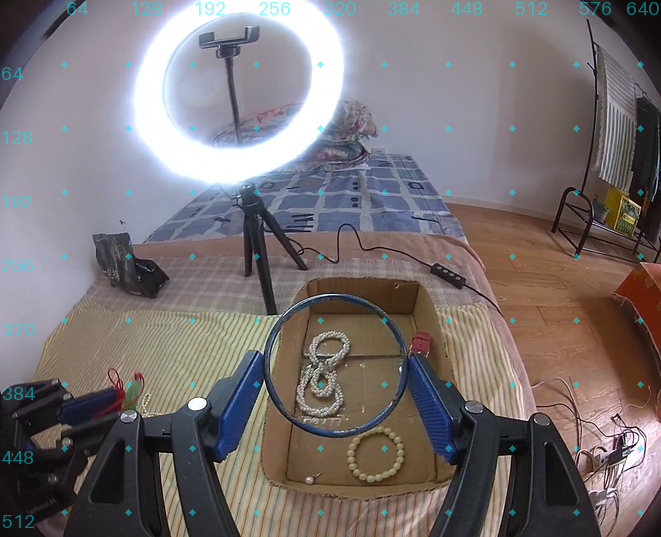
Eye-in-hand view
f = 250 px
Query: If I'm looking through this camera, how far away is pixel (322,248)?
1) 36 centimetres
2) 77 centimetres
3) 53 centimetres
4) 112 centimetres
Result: 3
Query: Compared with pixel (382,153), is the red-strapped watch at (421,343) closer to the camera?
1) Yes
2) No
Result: 1
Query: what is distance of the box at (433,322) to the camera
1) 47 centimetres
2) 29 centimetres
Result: 2
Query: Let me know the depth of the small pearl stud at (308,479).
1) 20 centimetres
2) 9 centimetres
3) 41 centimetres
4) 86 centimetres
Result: 1
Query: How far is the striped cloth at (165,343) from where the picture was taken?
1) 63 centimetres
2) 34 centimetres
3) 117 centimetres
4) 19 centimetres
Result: 2
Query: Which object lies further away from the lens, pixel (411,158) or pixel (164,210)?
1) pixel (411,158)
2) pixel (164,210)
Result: 1
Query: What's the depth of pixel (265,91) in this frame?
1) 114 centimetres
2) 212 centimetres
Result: 1
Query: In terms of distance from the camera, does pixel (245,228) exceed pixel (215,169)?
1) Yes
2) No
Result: 1
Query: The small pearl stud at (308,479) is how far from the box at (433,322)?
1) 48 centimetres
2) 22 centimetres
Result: 2
